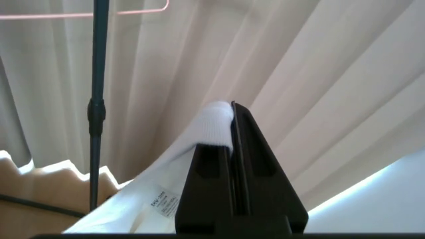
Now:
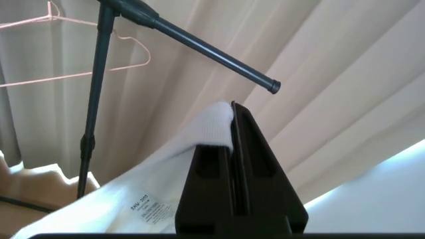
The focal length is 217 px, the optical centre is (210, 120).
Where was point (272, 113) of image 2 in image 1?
[317, 65]
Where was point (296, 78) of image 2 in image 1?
[351, 9]
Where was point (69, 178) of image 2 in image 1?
[84, 173]
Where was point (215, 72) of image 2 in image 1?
[245, 16]
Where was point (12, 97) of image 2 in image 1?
[10, 81]
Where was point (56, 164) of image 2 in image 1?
[68, 161]
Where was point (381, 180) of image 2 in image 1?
out of view
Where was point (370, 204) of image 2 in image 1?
out of view
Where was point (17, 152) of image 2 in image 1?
[25, 149]
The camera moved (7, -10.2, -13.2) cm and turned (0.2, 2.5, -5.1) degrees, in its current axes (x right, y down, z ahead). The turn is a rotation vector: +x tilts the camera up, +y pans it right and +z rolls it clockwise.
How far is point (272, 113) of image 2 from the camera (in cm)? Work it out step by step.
Same point in image 1: (317, 65)
Lens distortion: small
With the camera's turn undone = (317, 65) rotated by (-0.2, -2.5, 5.1) degrees = (310, 76)
Parallax in x = 310 - 272 = 38 px
Pixels from centre = 310 - 210 = 100 px
Depth = (focal length * move right - pixels from centre * move ahead) / parallax = (217 * 7 - 100 * (-13.2)) / 38 = (1519 - (-1320)) / 38 = 2839 / 38 = 74.7 cm
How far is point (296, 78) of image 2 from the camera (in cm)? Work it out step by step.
Same point in image 1: (351, 9)
Lens distortion: small
With the camera's turn undone = (351, 9) rotated by (-0.2, -2.5, 5.1) degrees = (347, 25)
Parallax in y = 25 - 78 = -53 px
Pixels from centre = 25 - 120 = -95 px
Depth = (focal length * move down - pixels from centre * move ahead) / parallax = (217 * (-10.2) - (-95) * (-13.2)) / (-53) = (-2213.4 - 1254) / (-53) = -3467.4 / (-53) = 65.4 cm
